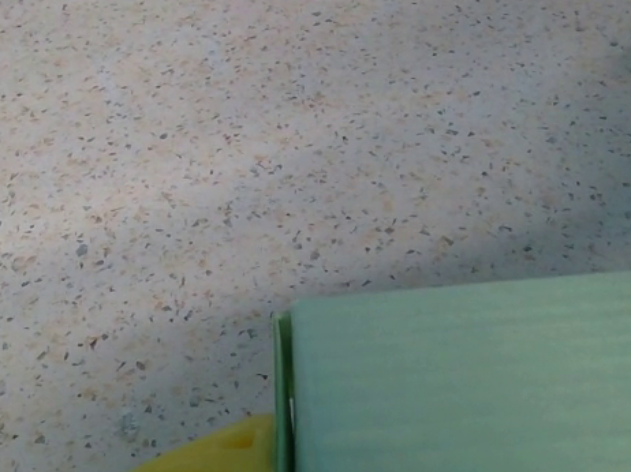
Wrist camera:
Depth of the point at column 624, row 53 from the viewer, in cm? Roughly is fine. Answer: About 25 centimeters from the camera.
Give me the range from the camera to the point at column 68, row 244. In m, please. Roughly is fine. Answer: I'd estimate 0.19 meters.
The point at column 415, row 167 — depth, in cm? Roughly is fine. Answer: 21 centimeters, roughly.
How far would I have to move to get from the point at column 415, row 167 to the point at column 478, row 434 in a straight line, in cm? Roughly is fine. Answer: Just about 16 centimeters.
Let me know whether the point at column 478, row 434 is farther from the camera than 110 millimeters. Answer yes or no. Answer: No.
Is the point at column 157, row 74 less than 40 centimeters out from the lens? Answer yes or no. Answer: Yes.
